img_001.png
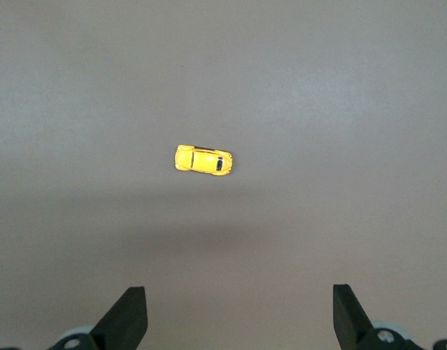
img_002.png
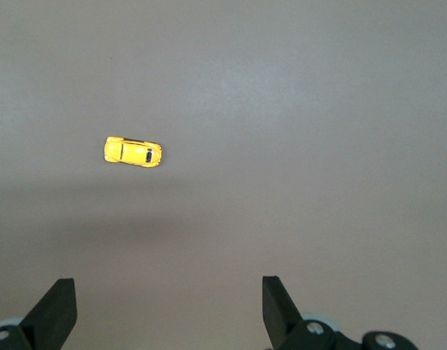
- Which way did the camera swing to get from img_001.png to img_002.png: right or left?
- Right
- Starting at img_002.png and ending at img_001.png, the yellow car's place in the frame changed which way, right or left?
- Right
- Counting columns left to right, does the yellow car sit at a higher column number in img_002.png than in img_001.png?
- No
